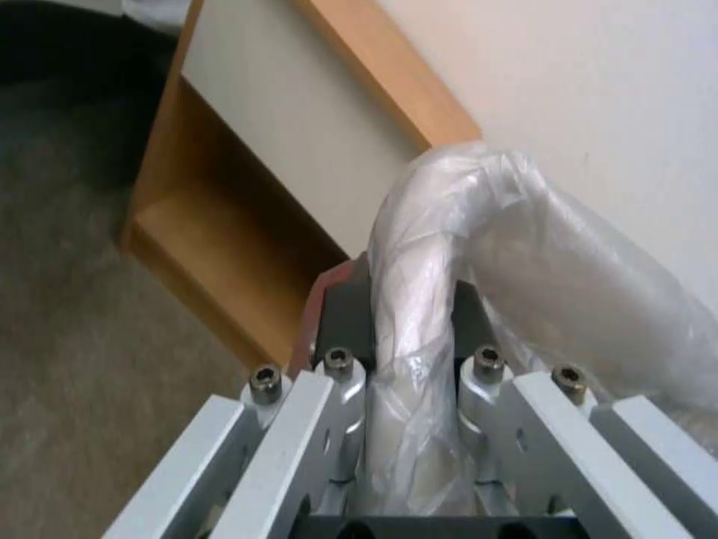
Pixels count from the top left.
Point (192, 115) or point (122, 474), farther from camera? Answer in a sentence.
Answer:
Point (192, 115) is the more distant one.
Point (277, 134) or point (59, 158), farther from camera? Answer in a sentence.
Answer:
Point (59, 158) is the more distant one.
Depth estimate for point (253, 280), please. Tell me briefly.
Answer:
Approximately 67.1cm.
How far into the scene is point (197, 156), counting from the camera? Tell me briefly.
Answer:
65.2cm, roughly.
